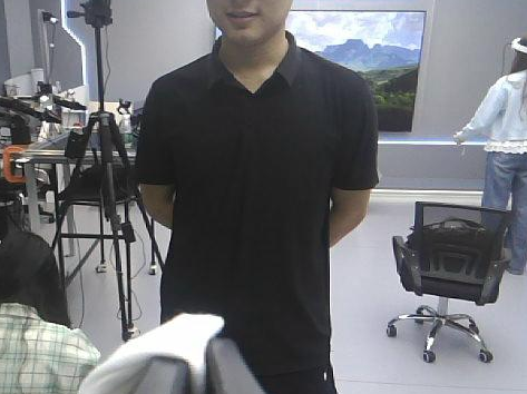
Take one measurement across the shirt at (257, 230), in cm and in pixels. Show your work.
True size ≈ 57.3 cm
Edges: (255, 92), (260, 373)
Apparent size = √((260 - 255)² + (373 - 92)²) = 281 px
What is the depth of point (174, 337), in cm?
11.7
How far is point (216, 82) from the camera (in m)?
0.994
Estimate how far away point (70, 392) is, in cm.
110.8
